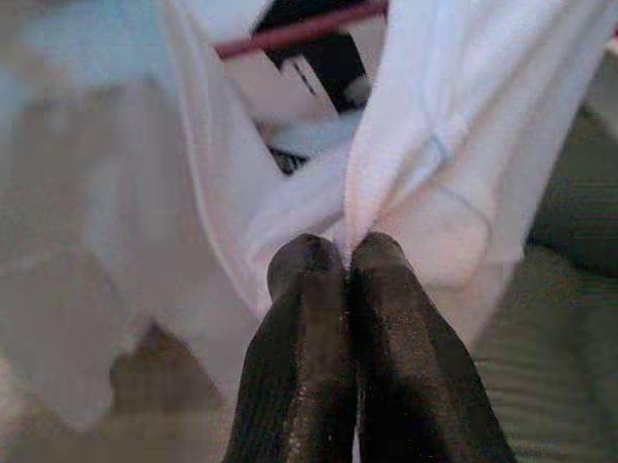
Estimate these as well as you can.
Measure the surface at (343,228) to the shirt @ (414,114), straight line. (in inches) They're about 1.4 inches apart.
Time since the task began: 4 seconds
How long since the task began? 4 seconds
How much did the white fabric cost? The photo can't show what the white fabric cost.
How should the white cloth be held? Pinch its edge gently, without tugging.
What depth does the camera see the surface at (331,282) at (inches)? Its depth is about 2.8 inches.
What distance is the shirt @ (414,114) from the camera at (inches)? Close to 4.0 inches.
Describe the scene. Two dark gripper fingers reach toward a piece of white fabric that hangs in loose folds. A reddish bar and some dark and light shapes are visible behind it, and a dull green surface is on the right. The picture is rather blurry.
